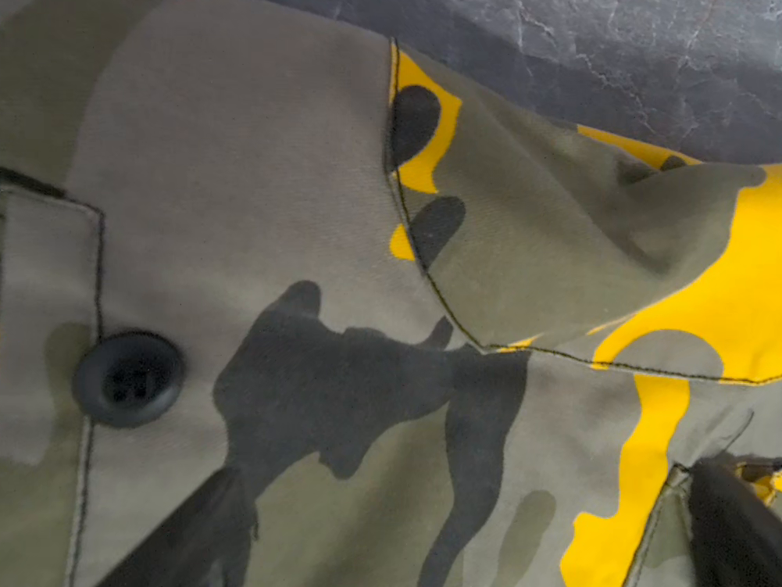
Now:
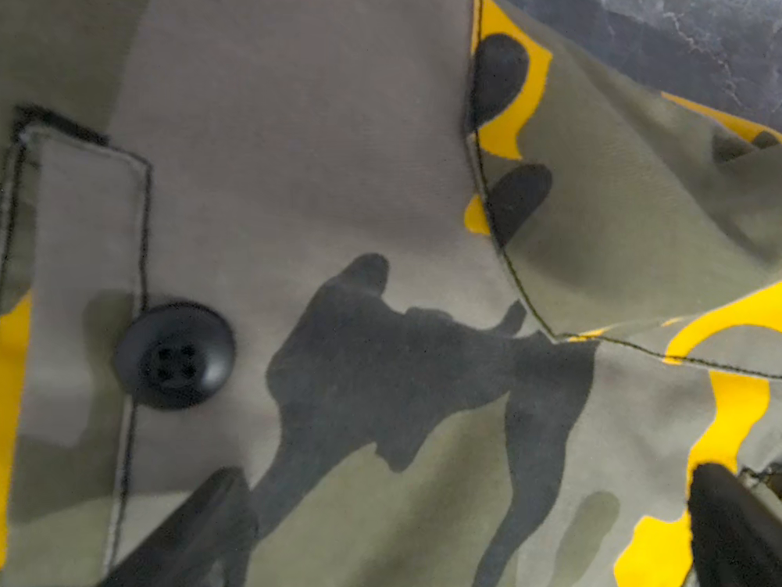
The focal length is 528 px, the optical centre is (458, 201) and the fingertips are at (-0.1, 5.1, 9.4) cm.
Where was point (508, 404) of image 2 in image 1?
[448, 413]
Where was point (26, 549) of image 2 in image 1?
out of view
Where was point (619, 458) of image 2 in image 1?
[553, 458]
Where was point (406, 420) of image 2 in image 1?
[348, 431]
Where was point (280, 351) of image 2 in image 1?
[225, 370]
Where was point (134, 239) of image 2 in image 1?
[90, 277]
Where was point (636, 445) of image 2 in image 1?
[569, 445]
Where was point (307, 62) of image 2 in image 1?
[242, 118]
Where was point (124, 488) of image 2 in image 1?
[84, 501]
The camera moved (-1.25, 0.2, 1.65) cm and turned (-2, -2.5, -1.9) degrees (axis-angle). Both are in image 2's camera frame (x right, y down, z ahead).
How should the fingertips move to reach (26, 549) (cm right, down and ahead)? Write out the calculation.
Match in image 1: out of view, so can't triangulate
Estimated depth ~ 9.8 cm
Right of the camera ~ -8.0 cm
Down from the camera ~ 6.0 cm
Offset = (right, down, depth) - fingertips = (-8.0, 6.0, 9.8) - (-0.1, 5.1, 9.4) = (-7.9, 0.9, 0.4) cm
Between the fingers? no
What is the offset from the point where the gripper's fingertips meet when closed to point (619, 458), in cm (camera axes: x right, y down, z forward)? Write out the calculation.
Match in image 1: (553, 458)
Lens distortion: small
Without the rotation = (553, 458) rotated by (2, 2.5, 1.9) degrees = (567, 441)
Shift in x = 567 - 619 = -52 px
Pixels from centre = 567 - 458 = 109 px
Depth = (focal length * move right - pixels from centre * move ahead) / shift = (528 * (-1.25) - 109 * 1.65) / (-52) = (-660 - 179.85) / (-52) = -839.85 / (-52) = 16.2 cm
Right of the camera ~ 4.9 cm
Down from the camera ~ 7.4 cm
Offset = (right, down, depth) - fingertips = (4.9, 7.4, 16.2) - (-0.1, 5.1, 9.4) = (5.0, 2.3, 6.8) cm
Between the fingers? no
